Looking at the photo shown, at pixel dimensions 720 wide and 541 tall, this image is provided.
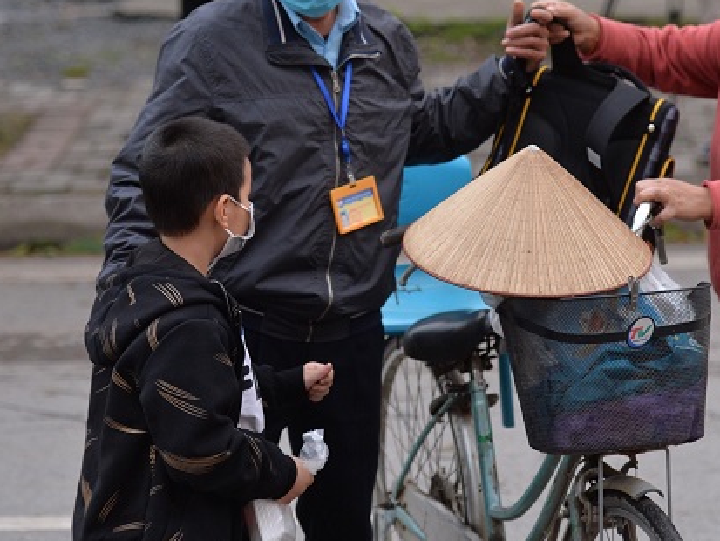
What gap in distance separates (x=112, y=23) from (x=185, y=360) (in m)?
17.5

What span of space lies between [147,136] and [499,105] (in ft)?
3.03

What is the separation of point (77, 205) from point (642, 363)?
987cm

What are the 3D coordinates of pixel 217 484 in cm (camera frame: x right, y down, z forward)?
(-25, 38, 628)

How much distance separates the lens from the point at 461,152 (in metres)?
7.93

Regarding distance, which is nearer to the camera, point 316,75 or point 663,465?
point 316,75

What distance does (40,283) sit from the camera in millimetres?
15060

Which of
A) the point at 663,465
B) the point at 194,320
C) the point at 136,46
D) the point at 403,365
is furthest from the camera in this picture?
the point at 136,46

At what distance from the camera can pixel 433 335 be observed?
299 inches

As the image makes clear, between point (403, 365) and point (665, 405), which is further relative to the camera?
point (403, 365)

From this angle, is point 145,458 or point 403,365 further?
point 403,365

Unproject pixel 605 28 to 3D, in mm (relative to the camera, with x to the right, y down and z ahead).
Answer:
(547, -538, 7837)

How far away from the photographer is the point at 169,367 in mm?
6145

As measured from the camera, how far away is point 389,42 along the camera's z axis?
766cm

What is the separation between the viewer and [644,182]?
21.2ft

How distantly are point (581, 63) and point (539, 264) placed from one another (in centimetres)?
125

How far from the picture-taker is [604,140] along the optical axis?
23.5 ft

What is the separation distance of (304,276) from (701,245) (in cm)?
886

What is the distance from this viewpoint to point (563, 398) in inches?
255

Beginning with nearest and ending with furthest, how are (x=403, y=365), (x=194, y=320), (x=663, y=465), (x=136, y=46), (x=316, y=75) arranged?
(x=194, y=320)
(x=316, y=75)
(x=403, y=365)
(x=663, y=465)
(x=136, y=46)

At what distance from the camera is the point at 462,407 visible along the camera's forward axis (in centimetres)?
793

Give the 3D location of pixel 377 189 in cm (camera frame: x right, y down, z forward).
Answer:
(4, -17, 742)

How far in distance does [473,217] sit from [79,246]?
31.2ft
